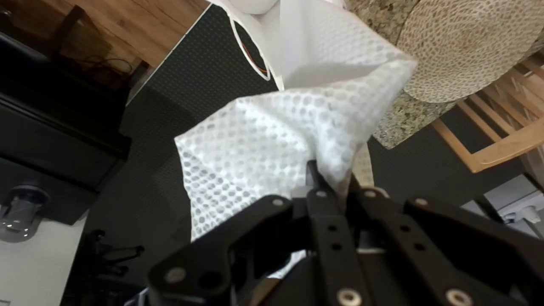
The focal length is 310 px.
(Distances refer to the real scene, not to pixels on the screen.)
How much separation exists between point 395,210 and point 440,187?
3.15 meters

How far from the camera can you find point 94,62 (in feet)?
5.10

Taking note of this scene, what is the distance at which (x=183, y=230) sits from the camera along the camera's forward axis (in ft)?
8.39

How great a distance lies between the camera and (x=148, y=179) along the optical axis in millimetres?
2115

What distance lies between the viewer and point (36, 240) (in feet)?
3.54

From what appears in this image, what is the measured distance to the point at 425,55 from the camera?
2.520ft

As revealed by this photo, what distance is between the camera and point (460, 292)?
7.1 centimetres

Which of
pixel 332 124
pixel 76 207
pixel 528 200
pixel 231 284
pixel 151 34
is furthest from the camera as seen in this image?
pixel 528 200

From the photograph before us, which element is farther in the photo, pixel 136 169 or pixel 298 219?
pixel 136 169

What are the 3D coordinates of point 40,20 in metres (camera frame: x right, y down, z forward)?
(-1.034, -0.589, 1.379)

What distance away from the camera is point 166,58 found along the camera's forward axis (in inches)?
62.93

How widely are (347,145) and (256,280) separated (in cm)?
6.9

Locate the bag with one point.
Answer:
[270,38]

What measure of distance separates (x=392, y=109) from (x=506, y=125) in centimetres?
46.3

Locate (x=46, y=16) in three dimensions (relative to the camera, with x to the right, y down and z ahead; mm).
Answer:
(-1004, -605, 1374)

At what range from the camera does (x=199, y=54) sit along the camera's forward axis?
1.62 metres

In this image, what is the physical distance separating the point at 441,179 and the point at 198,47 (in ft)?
7.77

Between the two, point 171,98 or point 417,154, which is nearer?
point 171,98
